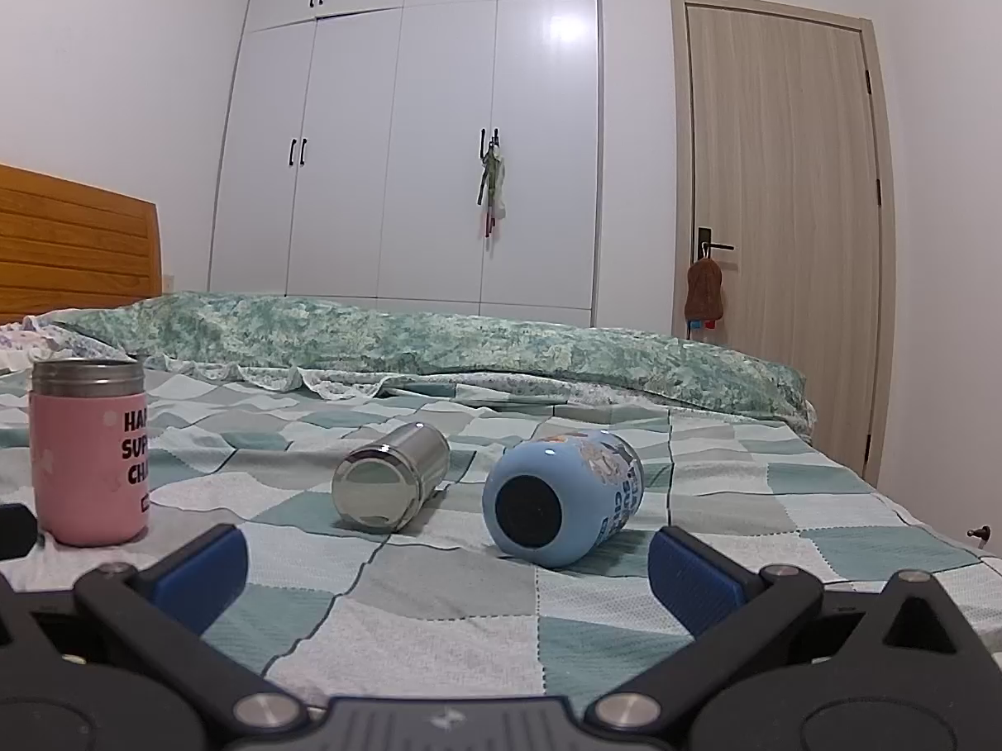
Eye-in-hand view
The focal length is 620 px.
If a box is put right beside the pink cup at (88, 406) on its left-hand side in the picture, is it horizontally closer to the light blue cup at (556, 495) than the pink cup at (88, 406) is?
no
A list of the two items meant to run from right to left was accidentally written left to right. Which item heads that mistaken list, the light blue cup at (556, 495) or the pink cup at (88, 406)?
the pink cup
